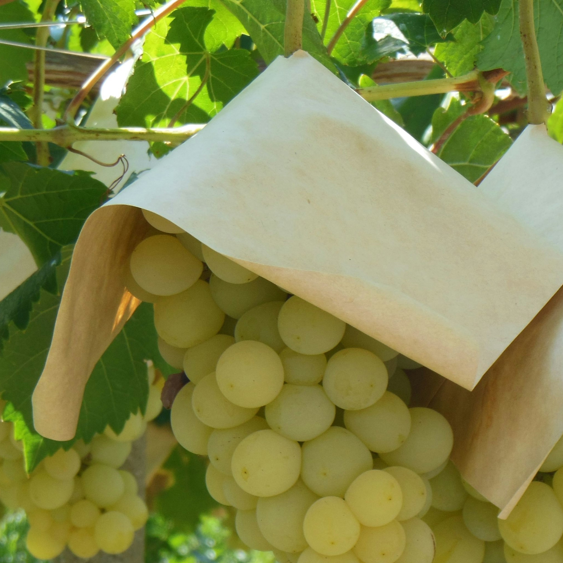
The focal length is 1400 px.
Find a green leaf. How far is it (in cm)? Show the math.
Location: (184, 72)
Opposite edges: (119, 124), (235, 37)
Size in the image = √((235 − 119)² + (124 − 37)²) = 145 px
True size ≈ 8.2 cm
Distance from the camera = focal length × true size ÷ size in the image = 1400 × 8.2 ÷ 145 = 79.2 cm
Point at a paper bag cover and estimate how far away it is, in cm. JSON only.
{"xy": [318, 234], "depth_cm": 48.1}
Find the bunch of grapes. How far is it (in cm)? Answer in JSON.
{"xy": [296, 427], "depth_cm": 53.5}
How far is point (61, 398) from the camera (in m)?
0.531
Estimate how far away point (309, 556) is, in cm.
53.8
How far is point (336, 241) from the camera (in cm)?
48.4
